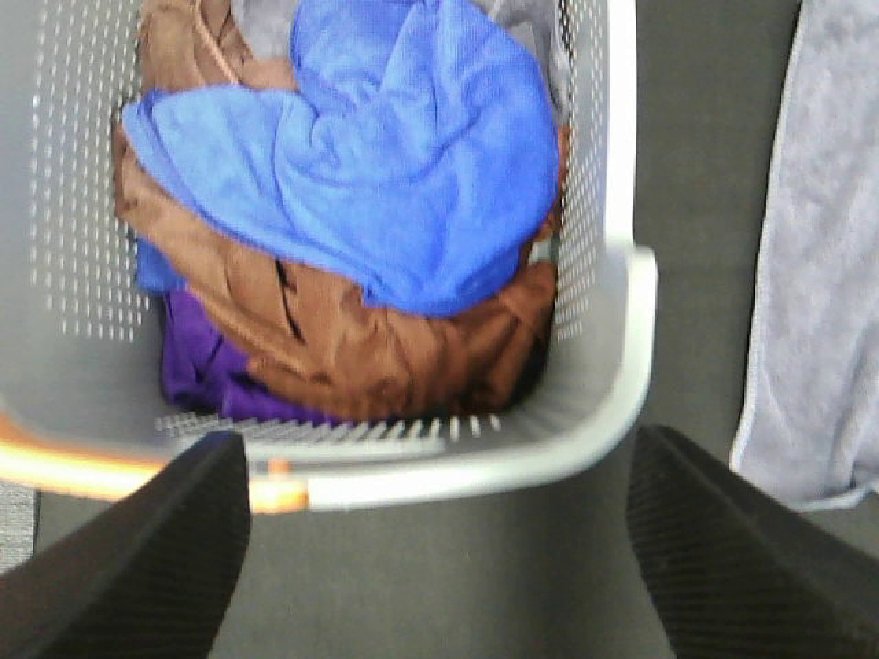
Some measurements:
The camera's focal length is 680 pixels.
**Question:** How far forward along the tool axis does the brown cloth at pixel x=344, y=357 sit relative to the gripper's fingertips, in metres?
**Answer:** The axial distance from the jaws to the brown cloth at pixel x=344, y=357 is 0.221 metres.

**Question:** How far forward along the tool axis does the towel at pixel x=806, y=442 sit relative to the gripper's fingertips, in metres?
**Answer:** The axial distance from the jaws to the towel at pixel x=806, y=442 is 0.250 metres.

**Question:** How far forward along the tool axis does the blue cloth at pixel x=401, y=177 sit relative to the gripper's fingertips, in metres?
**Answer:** The axial distance from the jaws to the blue cloth at pixel x=401, y=177 is 0.273 metres.

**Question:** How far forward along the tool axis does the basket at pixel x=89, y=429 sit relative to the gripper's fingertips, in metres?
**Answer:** The axial distance from the jaws to the basket at pixel x=89, y=429 is 0.149 metres.

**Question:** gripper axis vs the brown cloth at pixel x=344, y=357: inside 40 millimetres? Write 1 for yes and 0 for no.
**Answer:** 0

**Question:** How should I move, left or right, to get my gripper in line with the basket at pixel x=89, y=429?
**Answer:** In the photo, the basket at pixel x=89, y=429 is found to the left of the gripper.

